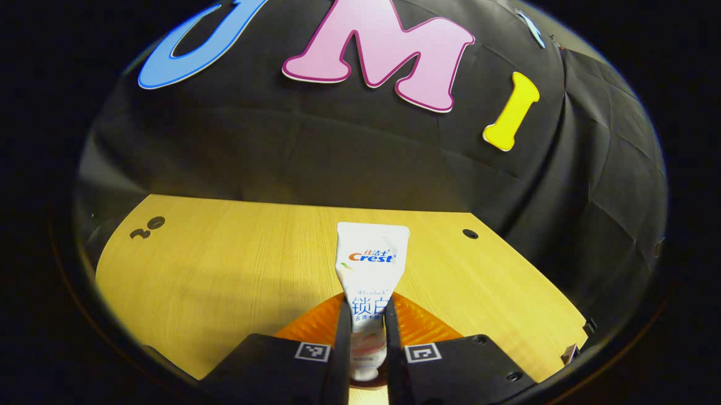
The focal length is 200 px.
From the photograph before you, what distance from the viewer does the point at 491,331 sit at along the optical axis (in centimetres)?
20.6

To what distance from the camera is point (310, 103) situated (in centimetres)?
31.0

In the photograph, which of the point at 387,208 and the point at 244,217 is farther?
the point at 387,208

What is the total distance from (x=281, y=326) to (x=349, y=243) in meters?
0.18

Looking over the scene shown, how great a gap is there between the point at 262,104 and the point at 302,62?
4.31 inches

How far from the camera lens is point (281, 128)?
32.9 cm

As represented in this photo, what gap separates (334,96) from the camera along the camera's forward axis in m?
0.31

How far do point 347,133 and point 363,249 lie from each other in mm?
307

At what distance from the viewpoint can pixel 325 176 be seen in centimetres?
42.3

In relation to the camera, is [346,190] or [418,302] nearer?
[418,302]

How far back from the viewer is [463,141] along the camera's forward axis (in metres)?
0.43

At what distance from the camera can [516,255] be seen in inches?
17.40

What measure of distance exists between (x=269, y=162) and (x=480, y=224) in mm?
660

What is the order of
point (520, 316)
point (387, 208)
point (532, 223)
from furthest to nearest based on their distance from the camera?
point (532, 223) > point (387, 208) > point (520, 316)

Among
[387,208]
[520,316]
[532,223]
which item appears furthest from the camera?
[532,223]

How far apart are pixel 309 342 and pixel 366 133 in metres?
0.39

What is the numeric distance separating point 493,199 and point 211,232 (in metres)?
0.83

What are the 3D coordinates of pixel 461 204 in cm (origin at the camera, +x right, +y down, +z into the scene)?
(33.0, 0.5, 58.7)

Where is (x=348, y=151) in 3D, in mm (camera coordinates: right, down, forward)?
(-25, -120, 394)

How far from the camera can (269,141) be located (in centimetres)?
34.0

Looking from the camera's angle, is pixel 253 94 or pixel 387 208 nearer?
pixel 253 94

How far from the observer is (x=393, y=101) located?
1.103ft

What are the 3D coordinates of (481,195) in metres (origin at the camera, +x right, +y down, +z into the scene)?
(0.403, -0.028, 0.577)
